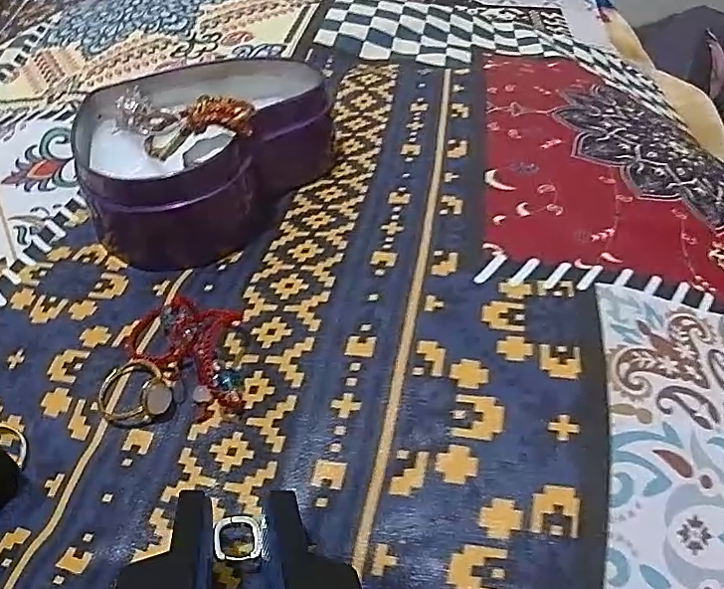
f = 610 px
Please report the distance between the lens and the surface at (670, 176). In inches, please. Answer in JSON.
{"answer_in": 8.6}
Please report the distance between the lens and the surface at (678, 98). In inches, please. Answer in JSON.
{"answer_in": 16.9}
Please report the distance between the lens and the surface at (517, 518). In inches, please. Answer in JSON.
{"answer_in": 4.7}
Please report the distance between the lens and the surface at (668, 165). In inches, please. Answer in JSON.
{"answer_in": 8.9}
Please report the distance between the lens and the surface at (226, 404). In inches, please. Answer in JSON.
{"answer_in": 5.7}
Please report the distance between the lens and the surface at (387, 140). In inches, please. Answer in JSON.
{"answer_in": 9.4}
